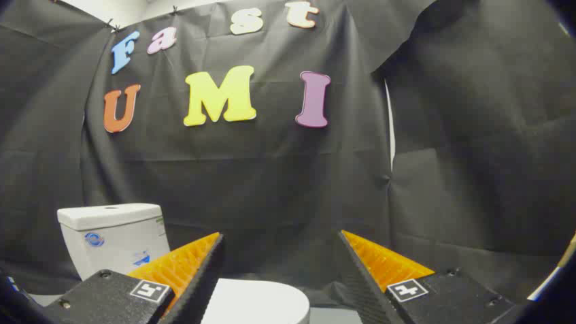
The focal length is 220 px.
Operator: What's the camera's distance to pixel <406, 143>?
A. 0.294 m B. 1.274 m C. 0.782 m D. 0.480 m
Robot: C
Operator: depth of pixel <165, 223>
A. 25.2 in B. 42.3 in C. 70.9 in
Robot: B
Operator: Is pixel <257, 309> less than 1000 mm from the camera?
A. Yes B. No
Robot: A
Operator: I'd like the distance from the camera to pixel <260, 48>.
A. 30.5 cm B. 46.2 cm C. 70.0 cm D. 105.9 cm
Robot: D
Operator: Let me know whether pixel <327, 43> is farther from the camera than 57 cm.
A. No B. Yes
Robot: B
